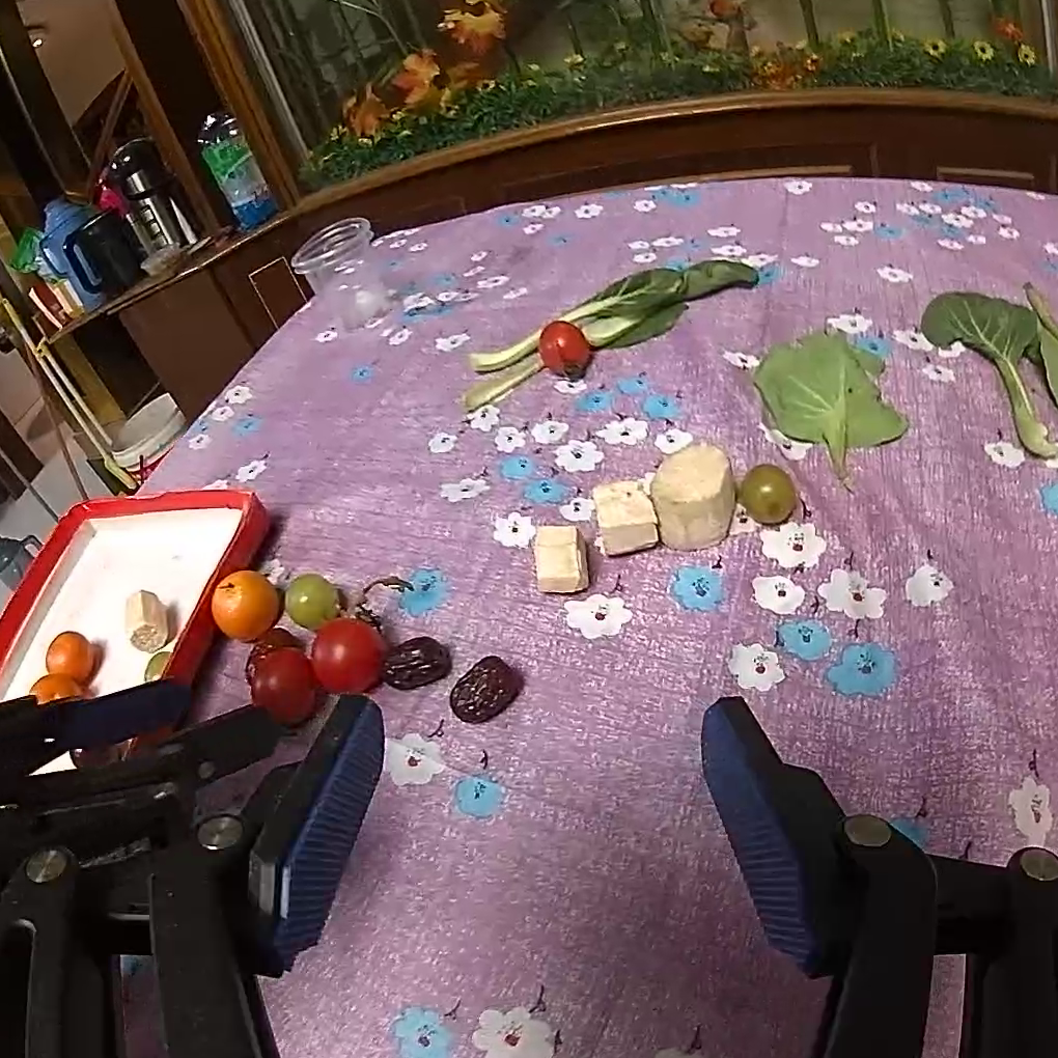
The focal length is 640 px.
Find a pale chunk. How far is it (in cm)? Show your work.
Location: (692, 490)
Endpoints: (692, 444), (692, 549)
Size in pixels = 549 - 444 = 105 px
Real size ≈ 4.4 cm
Depth = focal length · real size / size in pixels = 640 · 4.4 / 105 = 26.8 cm
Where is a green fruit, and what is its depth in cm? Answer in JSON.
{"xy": [768, 495], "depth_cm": 25.0}
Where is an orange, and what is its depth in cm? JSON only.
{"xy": [243, 603], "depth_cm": 29.0}
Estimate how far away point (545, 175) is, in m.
1.155
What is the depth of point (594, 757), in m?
0.215
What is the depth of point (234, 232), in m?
1.327
